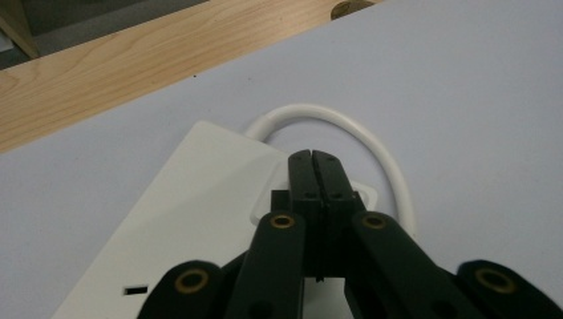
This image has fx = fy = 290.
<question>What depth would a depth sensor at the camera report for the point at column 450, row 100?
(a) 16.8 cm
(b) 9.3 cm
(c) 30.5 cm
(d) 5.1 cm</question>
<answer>(a)</answer>
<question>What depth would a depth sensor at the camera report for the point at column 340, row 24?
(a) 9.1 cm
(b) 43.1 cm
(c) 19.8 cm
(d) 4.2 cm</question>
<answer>(c)</answer>
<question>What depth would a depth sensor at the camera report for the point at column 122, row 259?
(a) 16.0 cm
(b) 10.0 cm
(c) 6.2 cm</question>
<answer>(b)</answer>
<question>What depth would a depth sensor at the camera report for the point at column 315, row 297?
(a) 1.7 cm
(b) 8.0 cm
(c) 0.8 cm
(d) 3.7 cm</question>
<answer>(b)</answer>
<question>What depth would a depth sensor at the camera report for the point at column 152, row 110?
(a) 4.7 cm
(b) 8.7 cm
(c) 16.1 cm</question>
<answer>(c)</answer>
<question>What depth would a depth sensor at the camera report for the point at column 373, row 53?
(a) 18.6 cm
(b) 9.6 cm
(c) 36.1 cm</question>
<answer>(a)</answer>
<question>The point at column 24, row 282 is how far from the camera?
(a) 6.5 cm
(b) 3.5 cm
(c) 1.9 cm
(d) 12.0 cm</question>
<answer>(d)</answer>
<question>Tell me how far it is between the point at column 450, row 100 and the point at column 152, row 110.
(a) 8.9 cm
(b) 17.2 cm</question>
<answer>(b)</answer>
